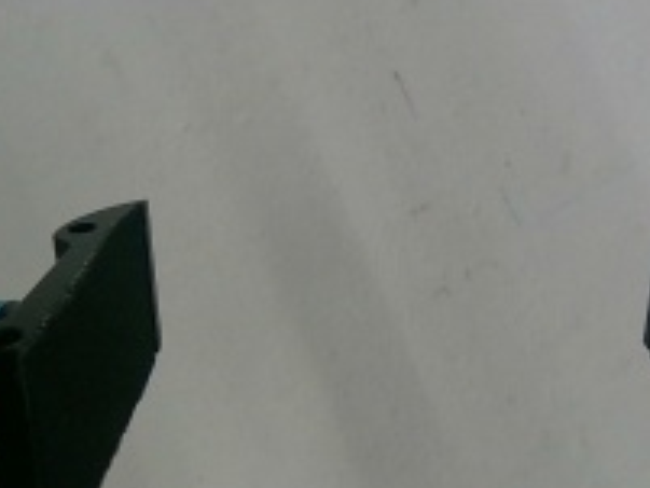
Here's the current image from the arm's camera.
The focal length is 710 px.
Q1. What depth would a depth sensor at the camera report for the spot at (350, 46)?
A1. 0.232 m

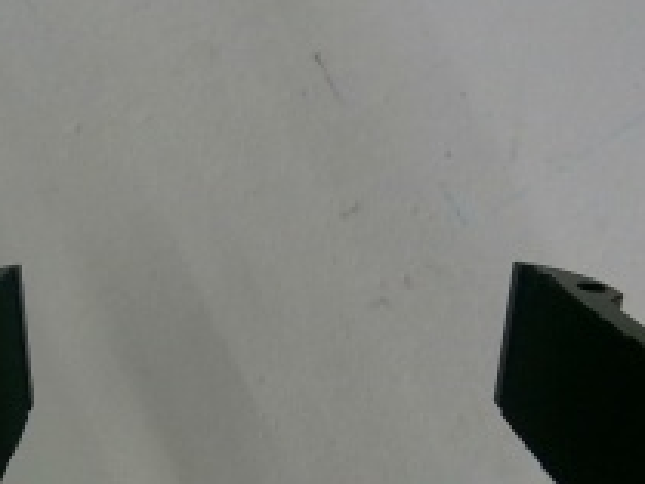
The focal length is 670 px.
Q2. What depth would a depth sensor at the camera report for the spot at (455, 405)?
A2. 0.202 m

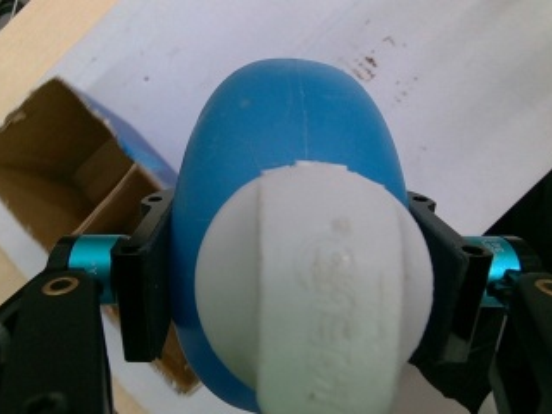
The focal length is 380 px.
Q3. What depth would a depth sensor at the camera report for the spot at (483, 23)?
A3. 0.455 m

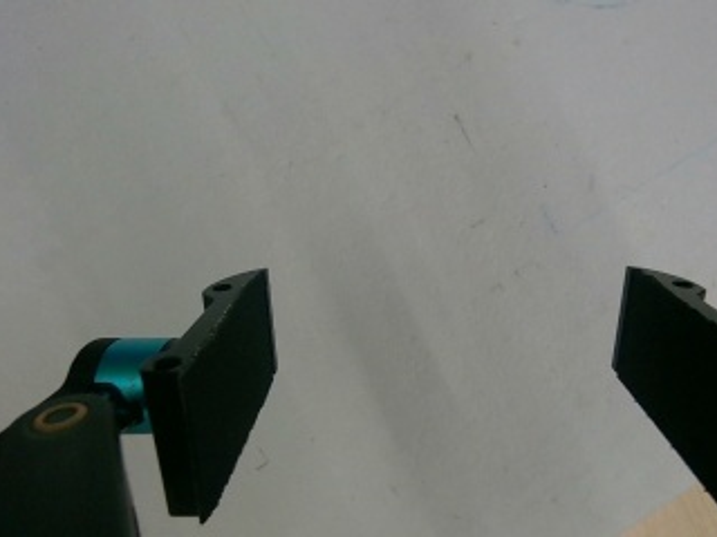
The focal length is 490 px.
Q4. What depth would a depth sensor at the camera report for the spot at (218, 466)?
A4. 0.076 m

